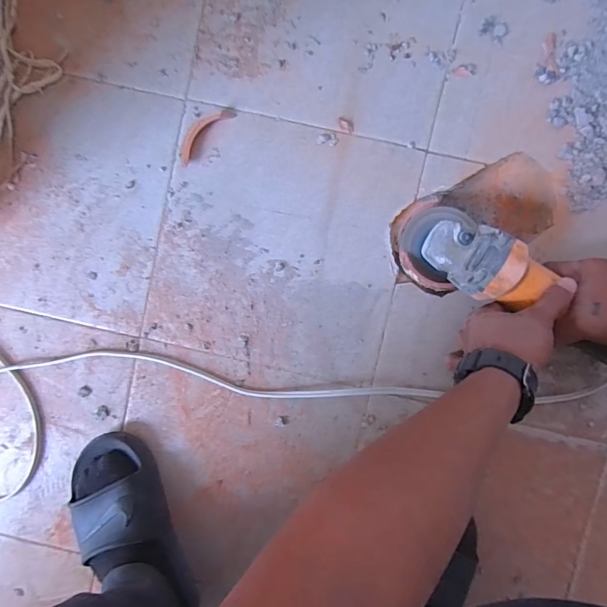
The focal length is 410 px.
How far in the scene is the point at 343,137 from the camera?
19.43 inches

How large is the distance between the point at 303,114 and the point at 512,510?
0.557 metres

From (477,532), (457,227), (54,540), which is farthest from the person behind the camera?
(54,540)

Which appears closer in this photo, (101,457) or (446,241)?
(446,241)

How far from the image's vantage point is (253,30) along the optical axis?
493 millimetres

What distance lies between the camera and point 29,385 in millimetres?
529

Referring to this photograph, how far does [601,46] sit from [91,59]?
2.022 ft

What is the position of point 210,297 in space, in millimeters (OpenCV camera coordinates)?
(-117, -8, 509)

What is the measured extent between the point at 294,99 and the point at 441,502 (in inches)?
17.85

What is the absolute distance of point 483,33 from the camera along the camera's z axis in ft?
1.586

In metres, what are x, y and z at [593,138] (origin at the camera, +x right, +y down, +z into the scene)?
(0.343, -0.195, 0.480)

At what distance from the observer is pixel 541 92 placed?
0.482m

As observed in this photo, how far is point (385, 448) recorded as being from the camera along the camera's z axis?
260 millimetres

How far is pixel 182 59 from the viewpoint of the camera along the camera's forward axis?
1.643ft

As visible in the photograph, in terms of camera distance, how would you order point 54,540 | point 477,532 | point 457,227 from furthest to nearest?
point 54,540 > point 477,532 > point 457,227

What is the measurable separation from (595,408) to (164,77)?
67.0 centimetres

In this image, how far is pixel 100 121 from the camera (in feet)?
1.660

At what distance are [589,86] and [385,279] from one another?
1.074 ft

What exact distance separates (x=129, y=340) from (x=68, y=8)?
41.6 cm

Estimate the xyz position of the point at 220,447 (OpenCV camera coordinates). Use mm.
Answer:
(-106, 184, 520)

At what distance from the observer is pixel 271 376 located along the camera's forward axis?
20.14 inches

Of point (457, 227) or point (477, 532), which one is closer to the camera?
point (457, 227)

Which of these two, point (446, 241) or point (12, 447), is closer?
point (446, 241)
